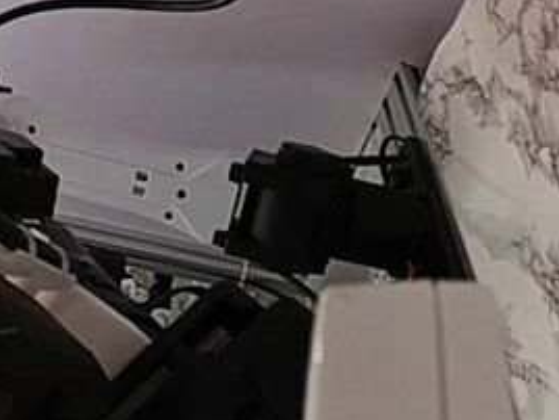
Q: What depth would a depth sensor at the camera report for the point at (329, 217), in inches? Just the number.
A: 19.6
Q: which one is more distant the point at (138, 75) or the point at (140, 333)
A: point at (138, 75)
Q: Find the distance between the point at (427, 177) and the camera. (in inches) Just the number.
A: 21.7
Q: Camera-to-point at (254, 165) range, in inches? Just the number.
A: 18.9
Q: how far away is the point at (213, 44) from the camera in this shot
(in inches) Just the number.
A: 26.2
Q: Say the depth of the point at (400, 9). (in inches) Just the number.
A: 25.1
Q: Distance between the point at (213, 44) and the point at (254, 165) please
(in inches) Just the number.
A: 9.0
